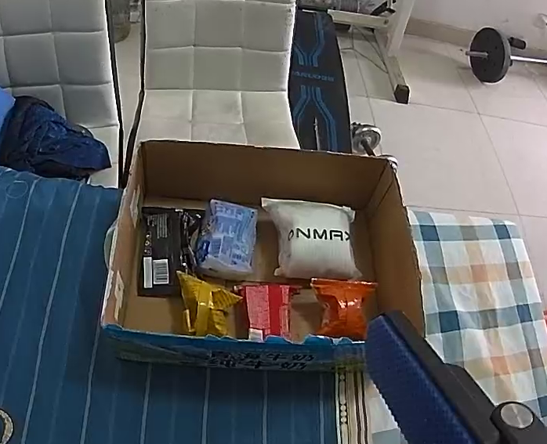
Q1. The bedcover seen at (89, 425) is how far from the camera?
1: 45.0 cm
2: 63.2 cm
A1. 1

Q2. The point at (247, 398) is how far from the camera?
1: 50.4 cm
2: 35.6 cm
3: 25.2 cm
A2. 1

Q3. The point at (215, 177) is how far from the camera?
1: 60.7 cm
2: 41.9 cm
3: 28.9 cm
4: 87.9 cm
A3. 1

